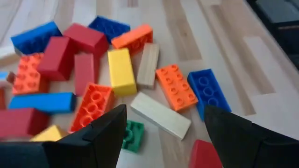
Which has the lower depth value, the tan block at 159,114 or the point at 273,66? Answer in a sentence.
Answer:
Pretty sure it's the tan block at 159,114.
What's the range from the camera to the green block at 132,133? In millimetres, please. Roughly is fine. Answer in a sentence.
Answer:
It's about 167 mm away.
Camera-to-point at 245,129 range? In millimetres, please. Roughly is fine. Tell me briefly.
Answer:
Depth: 67 mm.
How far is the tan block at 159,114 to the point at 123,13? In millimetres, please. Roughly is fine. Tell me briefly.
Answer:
Best guess: 222 mm.
